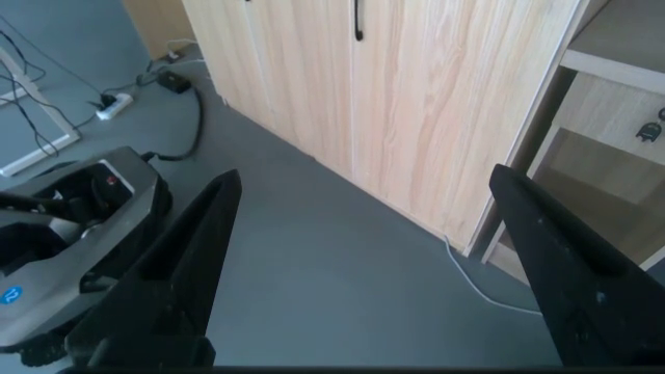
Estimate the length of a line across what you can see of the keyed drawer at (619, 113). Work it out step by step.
Actual span ≈ 10.3 cm
Edge pixels: (608, 145), (630, 86)
Span in the image = √((630 - 608)² + (145 - 86)²) = 63 px
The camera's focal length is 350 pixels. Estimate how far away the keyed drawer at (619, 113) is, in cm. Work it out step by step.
Depth = focal length × actual span / span in the image = 350 × 10.3 / 63 = 57.2 cm
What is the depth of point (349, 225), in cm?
111.4
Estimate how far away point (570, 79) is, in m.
0.617
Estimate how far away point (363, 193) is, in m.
1.187
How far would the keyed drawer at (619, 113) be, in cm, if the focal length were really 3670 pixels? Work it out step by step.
Depth = focal length × actual span / span in the image = 3670 × 10.3 / 63 = 600.0 cm
